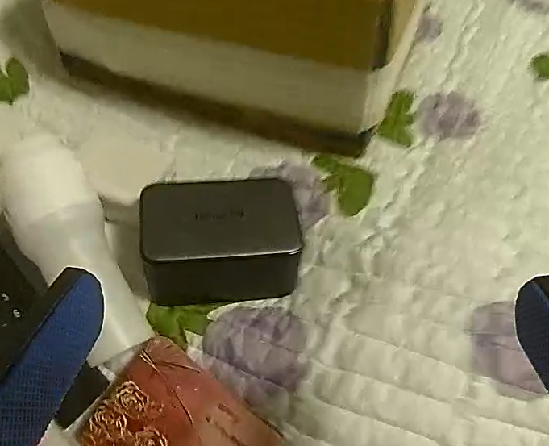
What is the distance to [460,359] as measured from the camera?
0.604 ft

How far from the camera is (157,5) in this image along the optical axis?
0.225 m

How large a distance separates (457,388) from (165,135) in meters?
0.203

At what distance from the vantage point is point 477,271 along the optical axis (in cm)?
20.7

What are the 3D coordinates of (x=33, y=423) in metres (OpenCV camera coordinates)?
(-0.043, 0.038, 0.077)

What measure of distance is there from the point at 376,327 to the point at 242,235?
0.066 meters

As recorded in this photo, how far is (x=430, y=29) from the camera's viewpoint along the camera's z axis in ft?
1.109

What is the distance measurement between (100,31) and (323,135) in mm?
140

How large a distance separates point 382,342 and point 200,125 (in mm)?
163

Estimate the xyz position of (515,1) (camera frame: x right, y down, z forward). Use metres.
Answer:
(0.197, -0.174, 0.340)

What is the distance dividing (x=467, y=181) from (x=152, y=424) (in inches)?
7.70

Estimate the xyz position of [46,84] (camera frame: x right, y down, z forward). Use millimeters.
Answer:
(-159, -89, 308)

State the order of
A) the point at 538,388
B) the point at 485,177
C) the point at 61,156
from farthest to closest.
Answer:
the point at 485,177
the point at 61,156
the point at 538,388

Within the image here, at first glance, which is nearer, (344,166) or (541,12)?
(344,166)

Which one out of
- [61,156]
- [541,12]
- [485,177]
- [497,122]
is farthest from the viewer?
[541,12]

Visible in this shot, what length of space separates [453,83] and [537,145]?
7.3cm

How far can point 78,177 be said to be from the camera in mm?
201

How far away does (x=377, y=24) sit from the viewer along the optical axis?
19.5cm

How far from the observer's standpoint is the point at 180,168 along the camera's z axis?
0.263m

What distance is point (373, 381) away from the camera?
0.186 m

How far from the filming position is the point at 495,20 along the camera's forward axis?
0.334m

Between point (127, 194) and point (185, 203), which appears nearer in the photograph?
point (185, 203)

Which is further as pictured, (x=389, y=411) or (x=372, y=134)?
(x=372, y=134)
